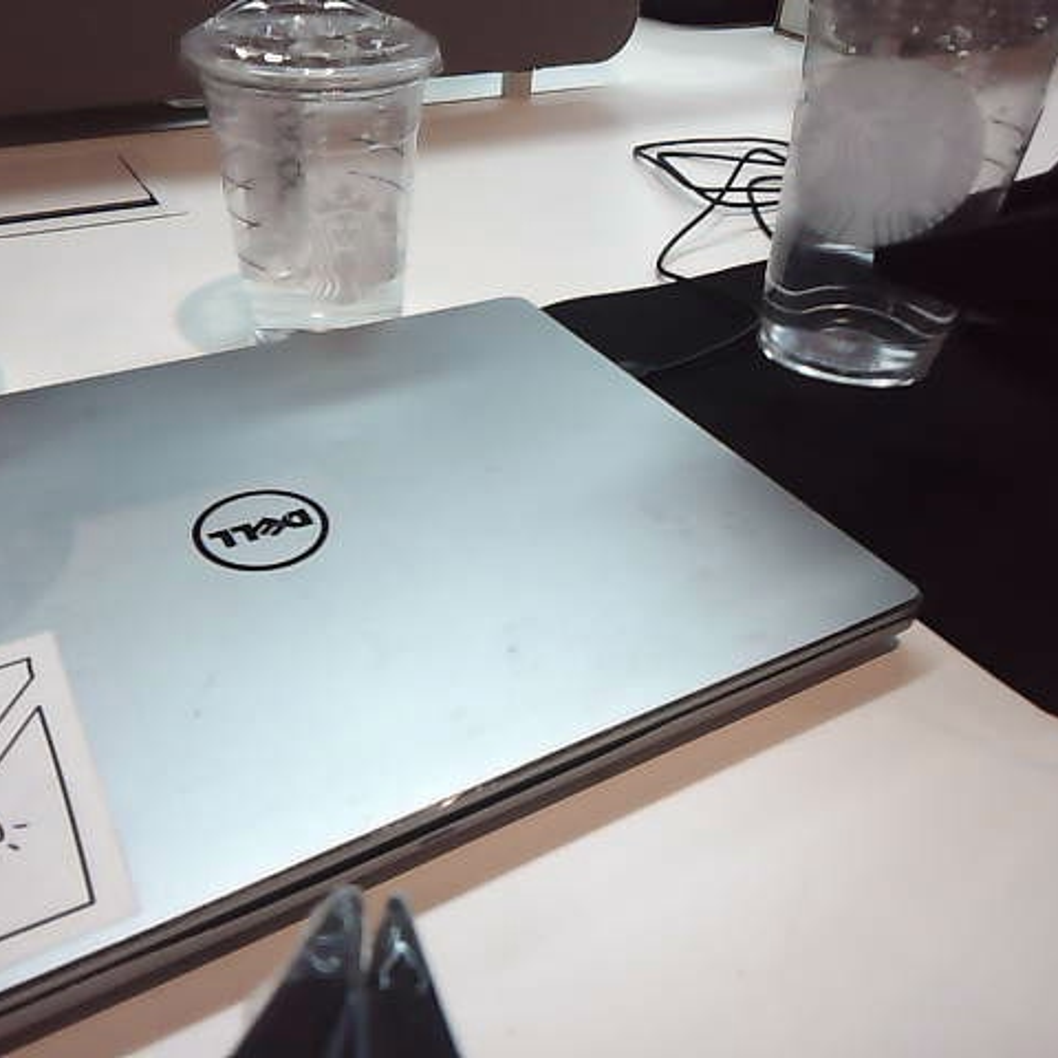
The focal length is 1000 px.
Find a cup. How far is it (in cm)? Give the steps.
Pixel: (922, 89)
Edge pixels: (789, 162), (1002, 198)
Size in the image = √((1002 − 789)² + (198 − 162)²) = 216 px
Real size ≈ 7.2 cm
Depth = focal length × real size / size in the image = 1000 × 7.2 / 216 = 33.3 cm
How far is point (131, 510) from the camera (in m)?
0.31
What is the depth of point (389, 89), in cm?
36.5
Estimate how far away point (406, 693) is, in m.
0.26
